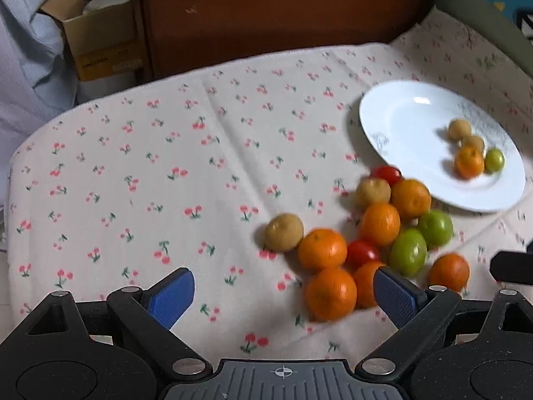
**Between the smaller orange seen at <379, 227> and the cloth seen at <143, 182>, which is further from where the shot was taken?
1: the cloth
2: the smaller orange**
1

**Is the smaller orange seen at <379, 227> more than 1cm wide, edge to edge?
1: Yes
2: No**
1

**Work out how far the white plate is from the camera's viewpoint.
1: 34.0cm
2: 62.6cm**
1

